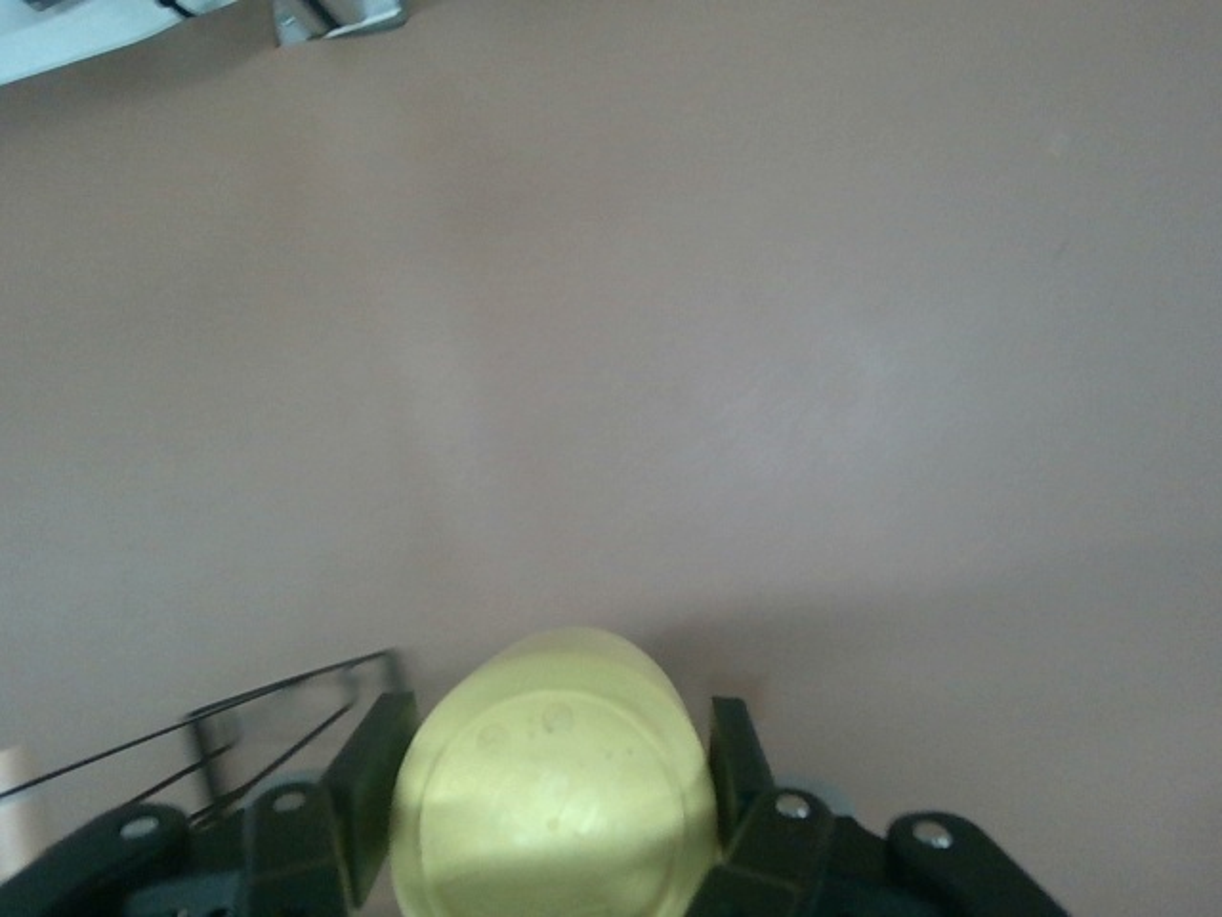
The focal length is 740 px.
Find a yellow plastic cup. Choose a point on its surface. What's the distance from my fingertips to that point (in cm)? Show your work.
Where the fingertips would meet: pixel (567, 730), depth ≈ 16.4 cm
Yellow plastic cup: pixel (554, 791), depth ≈ 12.3 cm
Ahead = object depth - fingertip depth = 12.3 - 16.4 = -4.1 cm
Right of the fingertips ≈ 0.1 cm
Down from the fingertips ≈ -0.4 cm
Straight-line distance = √(ahead² + right² + down²) = √((-4.1)² + 0.1² + (-0.4)²) = 4.1 cm
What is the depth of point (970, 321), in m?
0.375
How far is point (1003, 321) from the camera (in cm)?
37.2
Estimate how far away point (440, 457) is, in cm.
41.8
